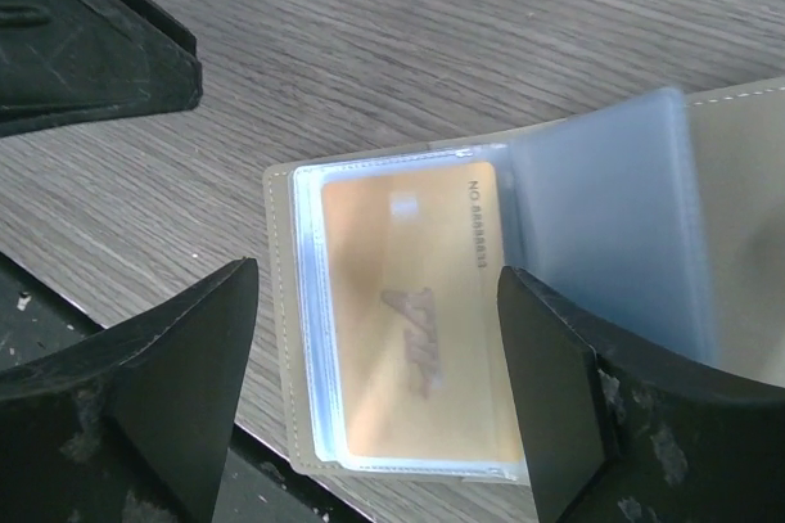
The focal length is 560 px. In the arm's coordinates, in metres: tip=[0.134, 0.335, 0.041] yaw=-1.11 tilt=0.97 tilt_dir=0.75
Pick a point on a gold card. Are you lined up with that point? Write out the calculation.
Gold card: pixel (415, 253)
Where the gripper would land if it went straight down: (384, 277)
Gap right in the picture ≈ 0.008 m
Gap up in the picture ≈ 0.007 m
Picture right, in the arm's axes = (cos(yaw), sin(yaw)) = (cos(-1.11), sin(-1.11)) = (0.445, -0.896)
Picture up, in the arm's axes = (-sin(yaw), cos(yaw)) = (0.896, 0.445)
Move = gap right × picture right + gap up × picture up = 0.008 × (0.445, -0.896) + 0.007 × (0.896, 0.445) = (0.010, -0.004) m
Goal = tip + move = (0.134, 0.335) + (0.010, -0.004) = (0.144, 0.331) m
Length of the move = √(0.010² + (-0.004)²) = 0.011 m
Lined up (within 0.02 m)? 0.011 < 0.02, so yes
